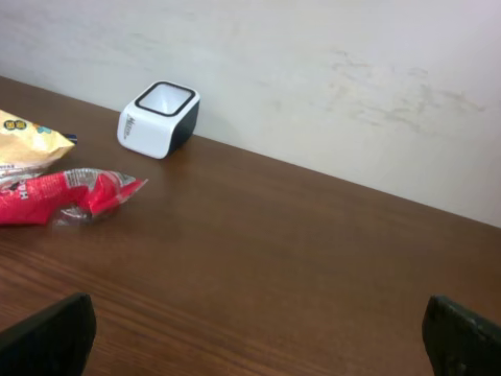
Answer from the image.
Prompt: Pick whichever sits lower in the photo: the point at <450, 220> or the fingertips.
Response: The fingertips are lower in the photo.

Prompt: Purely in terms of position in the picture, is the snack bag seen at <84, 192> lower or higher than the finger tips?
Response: In the picture, the snack bag seen at <84, 192> appears higher than the finger tips.

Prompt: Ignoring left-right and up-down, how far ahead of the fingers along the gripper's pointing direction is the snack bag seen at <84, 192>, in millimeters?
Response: 234 millimeters from the fingertips.

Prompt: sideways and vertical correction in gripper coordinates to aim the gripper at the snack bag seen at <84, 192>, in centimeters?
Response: The gripper should go 17.7 centimeters left and 7.5 centimeters down.

